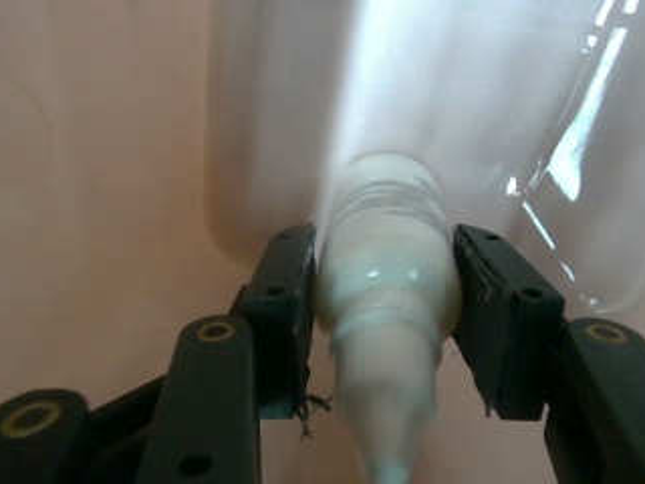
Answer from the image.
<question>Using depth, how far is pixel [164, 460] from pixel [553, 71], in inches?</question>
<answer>Around 4.6 in, point to point.</answer>
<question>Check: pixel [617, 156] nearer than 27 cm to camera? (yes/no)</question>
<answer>yes</answer>
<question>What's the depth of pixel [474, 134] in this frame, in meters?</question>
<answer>About 0.117 m.</answer>
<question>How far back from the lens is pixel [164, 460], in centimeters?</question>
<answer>It's about 4.8 cm away.</answer>
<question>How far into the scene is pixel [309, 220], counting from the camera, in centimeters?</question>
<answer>13.6 cm.</answer>
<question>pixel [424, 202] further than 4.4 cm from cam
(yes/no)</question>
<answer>yes</answer>
